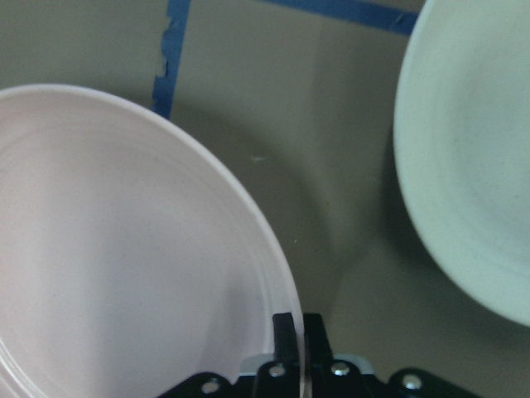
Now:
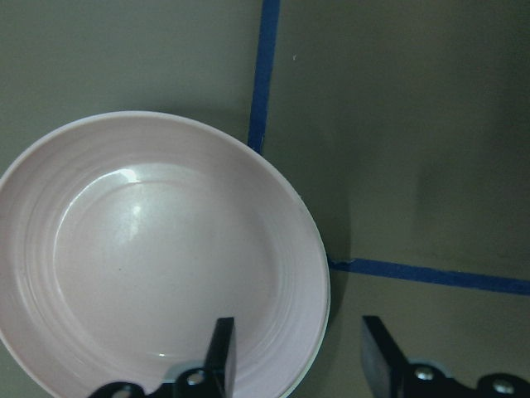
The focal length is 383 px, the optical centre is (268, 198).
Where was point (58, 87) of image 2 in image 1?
out of view
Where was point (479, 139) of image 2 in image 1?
out of view
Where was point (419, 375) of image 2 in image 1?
on the gripper
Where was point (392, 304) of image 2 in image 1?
out of view
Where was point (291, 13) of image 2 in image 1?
out of view
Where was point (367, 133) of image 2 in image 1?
out of view
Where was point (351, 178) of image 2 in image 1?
out of view
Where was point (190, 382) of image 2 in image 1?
on the gripper
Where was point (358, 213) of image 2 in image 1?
out of view
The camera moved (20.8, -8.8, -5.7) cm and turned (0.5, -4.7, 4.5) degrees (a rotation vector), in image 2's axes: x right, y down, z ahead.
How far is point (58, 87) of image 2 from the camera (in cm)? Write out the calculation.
Same point in image 1: out of view, so can't triangulate
Depth ≈ 24.7 cm
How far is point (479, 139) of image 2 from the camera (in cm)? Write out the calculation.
Same point in image 1: out of view, so can't triangulate
Depth ≈ 23.3 cm
